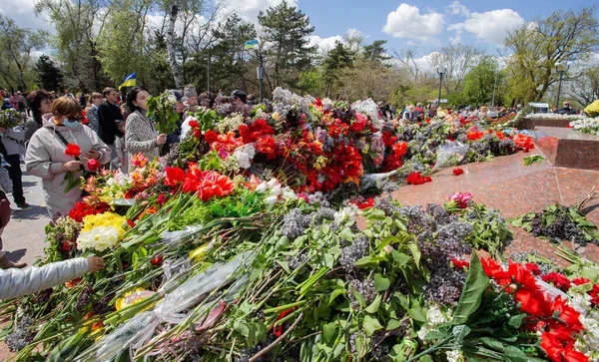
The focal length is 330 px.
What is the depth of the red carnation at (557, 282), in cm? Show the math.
Edges: (543, 275), (568, 289)
Real size ≈ 15.1 cm
Apparent size = √((568 - 543)² + (289 - 275)²) = 29 px
Distance from the camera = focal length · real size / apparent size = 330 · 15.1 / 29 = 171.8 cm
